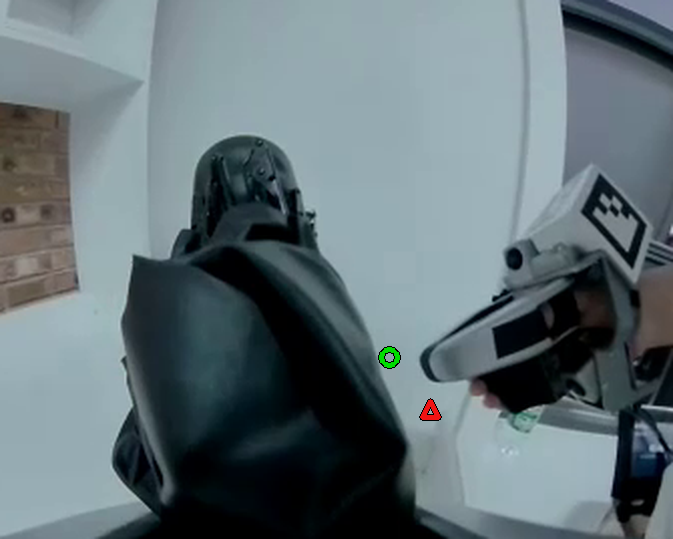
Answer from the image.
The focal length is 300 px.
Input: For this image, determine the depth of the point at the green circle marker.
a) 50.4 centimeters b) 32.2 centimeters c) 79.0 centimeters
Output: c) 79.0 centimeters
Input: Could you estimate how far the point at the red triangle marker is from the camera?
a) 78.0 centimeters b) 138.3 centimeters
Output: a) 78.0 centimeters
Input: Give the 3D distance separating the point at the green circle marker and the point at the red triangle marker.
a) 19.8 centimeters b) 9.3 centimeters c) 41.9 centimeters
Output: a) 19.8 centimeters
